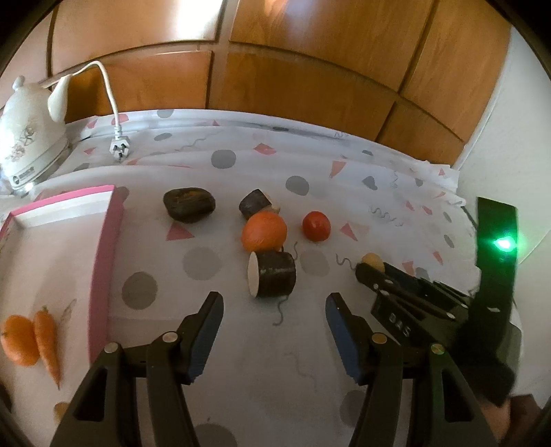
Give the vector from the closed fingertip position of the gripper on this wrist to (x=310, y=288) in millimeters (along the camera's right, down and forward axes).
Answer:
(32, 8, 46)

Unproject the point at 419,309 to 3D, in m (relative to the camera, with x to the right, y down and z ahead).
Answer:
(0.095, 0.046, 0.109)

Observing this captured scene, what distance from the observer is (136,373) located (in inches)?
2.35

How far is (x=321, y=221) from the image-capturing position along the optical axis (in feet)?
0.661

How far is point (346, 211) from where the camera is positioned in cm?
25.8

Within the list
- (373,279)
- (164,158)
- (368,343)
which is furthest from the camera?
(164,158)

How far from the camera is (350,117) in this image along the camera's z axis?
378 millimetres

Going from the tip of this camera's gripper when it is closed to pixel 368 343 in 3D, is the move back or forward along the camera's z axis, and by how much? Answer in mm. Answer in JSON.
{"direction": "back", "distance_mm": 60}

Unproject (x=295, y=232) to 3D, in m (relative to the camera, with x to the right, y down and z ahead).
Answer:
(0.023, -0.007, 0.216)

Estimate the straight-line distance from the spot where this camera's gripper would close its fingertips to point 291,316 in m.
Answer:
0.037

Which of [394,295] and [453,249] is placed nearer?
[394,295]

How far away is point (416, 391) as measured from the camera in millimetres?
50

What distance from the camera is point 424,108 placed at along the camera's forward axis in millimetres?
350

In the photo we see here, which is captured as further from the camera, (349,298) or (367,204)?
(367,204)

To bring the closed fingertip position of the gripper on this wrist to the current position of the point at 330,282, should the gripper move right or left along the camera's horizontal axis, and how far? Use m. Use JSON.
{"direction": "right", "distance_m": 0.053}

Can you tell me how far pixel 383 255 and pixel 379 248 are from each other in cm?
1.1

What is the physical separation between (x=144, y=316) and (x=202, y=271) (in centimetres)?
5.9

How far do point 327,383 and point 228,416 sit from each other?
73mm

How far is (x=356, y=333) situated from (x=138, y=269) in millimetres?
157

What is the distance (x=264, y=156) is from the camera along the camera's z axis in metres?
0.253

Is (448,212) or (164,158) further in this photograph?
(448,212)

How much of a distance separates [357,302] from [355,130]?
0.392 m

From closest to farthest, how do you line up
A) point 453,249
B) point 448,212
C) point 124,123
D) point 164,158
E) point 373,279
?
point 373,279 → point 164,158 → point 124,123 → point 453,249 → point 448,212

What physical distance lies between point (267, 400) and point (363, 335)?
84 mm

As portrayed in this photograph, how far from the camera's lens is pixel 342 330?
84 mm

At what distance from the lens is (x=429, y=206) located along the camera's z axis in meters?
0.348

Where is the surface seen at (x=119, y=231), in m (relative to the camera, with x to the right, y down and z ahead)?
(-0.142, -0.007, 0.158)
